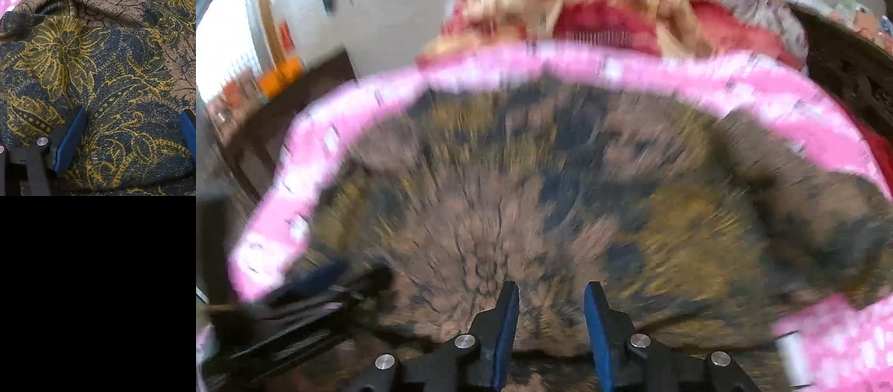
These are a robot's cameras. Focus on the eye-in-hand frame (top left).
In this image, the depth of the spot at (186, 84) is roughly 12.2 centimeters.
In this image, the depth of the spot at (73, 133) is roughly 9.4 centimeters.
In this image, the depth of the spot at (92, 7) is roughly 14.6 centimeters.
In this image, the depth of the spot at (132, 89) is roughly 12.3 centimeters.
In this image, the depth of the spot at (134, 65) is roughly 13.2 centimeters.
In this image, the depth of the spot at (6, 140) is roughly 9.6 centimeters.
